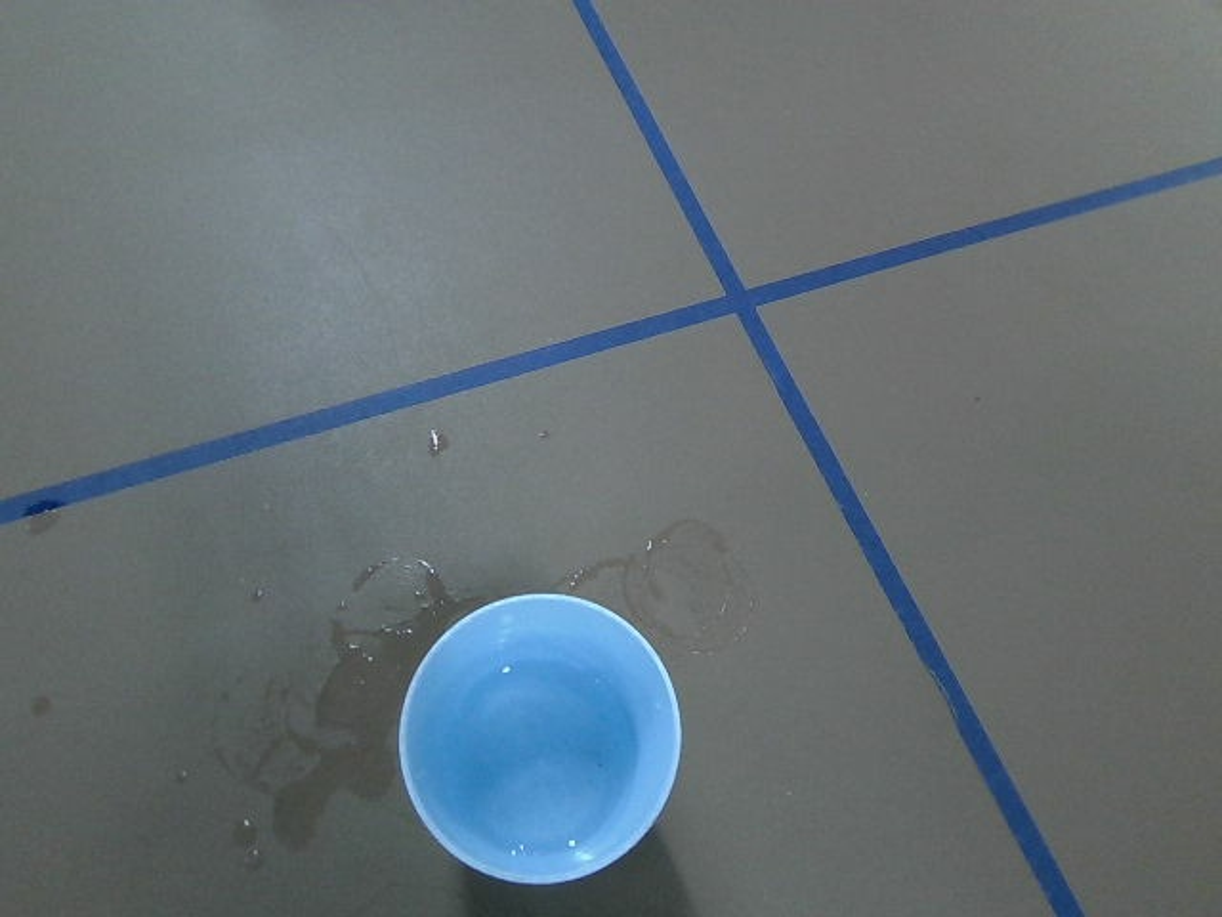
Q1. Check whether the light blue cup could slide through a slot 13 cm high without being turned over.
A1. Yes

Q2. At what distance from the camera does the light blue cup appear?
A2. It's 31 cm away.

